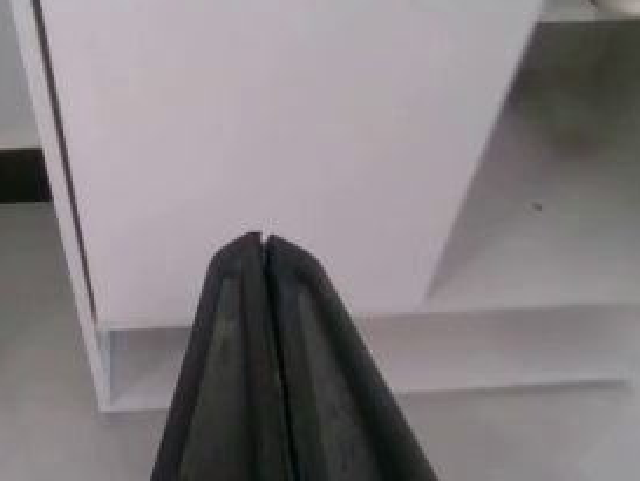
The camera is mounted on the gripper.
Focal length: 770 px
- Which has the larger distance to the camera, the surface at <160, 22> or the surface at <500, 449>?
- That's the surface at <500, 449>.
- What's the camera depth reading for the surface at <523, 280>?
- Looks like 60.3 centimeters.
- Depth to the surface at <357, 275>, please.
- The surface at <357, 275> sits about 54.5 centimeters away.
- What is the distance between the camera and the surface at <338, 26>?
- It's about 38.9 centimeters away.
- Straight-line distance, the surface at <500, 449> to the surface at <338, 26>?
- Looks like 42.7 centimeters.
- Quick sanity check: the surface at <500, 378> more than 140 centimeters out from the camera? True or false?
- False.
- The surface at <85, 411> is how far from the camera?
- Around 63.3 centimeters.
